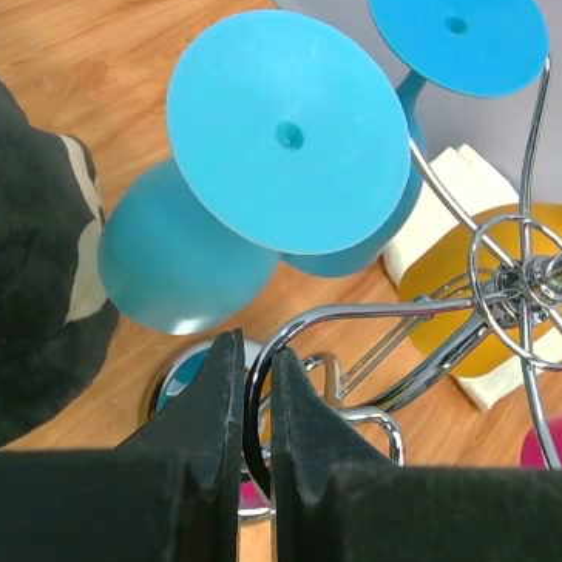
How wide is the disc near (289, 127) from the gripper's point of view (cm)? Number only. 7.4
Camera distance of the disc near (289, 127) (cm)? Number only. 17.5
